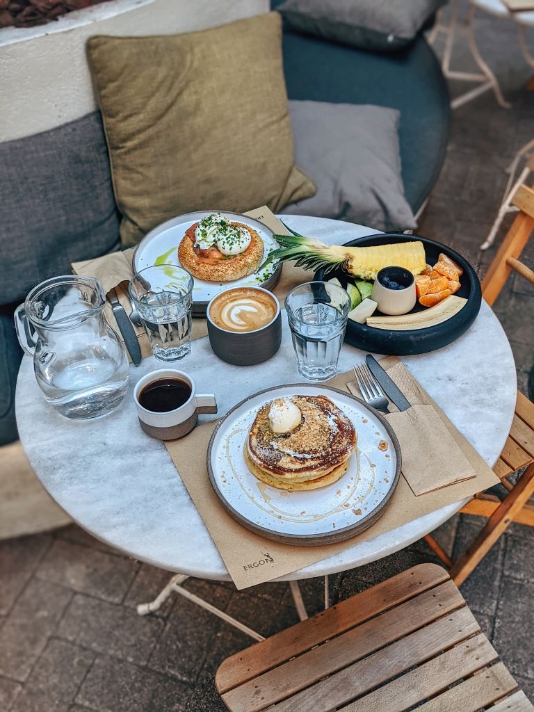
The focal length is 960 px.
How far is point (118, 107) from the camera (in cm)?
183.0
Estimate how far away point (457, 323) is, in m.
1.412
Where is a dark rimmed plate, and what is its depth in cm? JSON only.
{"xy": [308, 505], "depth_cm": 123.4}
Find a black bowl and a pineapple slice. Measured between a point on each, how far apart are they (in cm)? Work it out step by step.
Black bowl: at (413, 335), depth ~ 139.8 cm
Pineapple slice: at (349, 256), depth ~ 151.0 cm
Gap across the image ~ 15.1 cm
Depth gap = 151.0 - 139.8 = 11.2 cm
Distance = sqrt(gap across the image**2 + depth gap**2) = sqrt(15.1**2 + 11.2**2) = 18.8 cm
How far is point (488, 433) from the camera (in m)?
1.314
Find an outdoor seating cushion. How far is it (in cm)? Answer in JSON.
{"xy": [197, 122], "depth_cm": 186.7}
